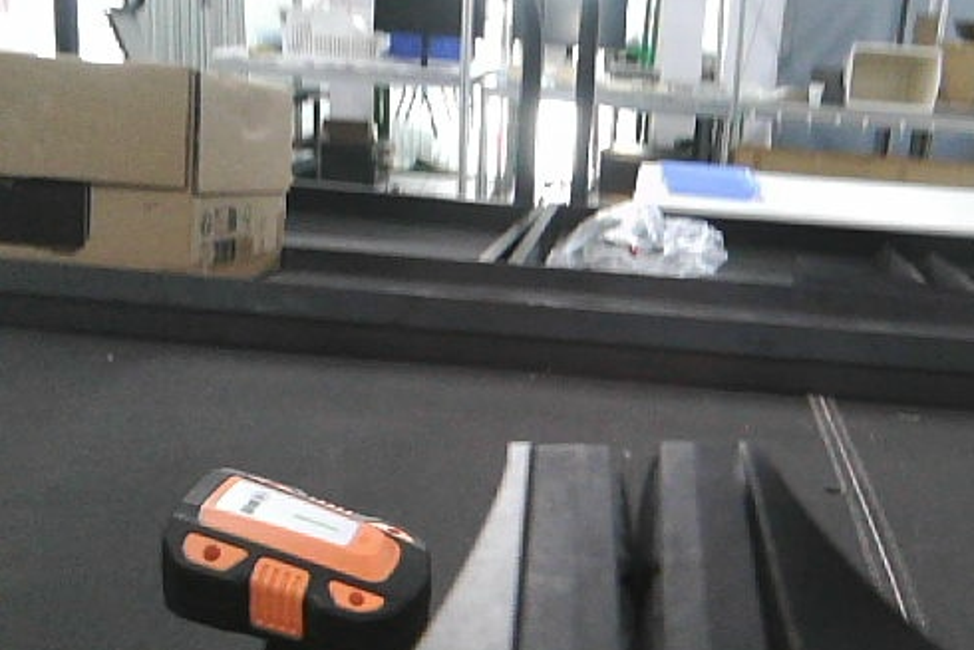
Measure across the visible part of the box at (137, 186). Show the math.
Physical span ≈ 21.3 cm
Endpoints: (131, 266), (147, 66)
Span in the image = √((147 − 131)² + (266 − 66)²) = 201 px
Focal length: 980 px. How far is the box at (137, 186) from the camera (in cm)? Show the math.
Depth = focal length × physical span ÷ span in the image = 980 × 21.3 ÷ 201 = 103.9 cm
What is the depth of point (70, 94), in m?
1.024
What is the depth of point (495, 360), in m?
1.034
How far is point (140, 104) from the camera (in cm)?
102.4
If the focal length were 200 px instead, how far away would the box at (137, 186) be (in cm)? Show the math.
Depth = focal length × physical span ÷ span in the image = 200 × 21.3 ÷ 201 = 21.2 cm
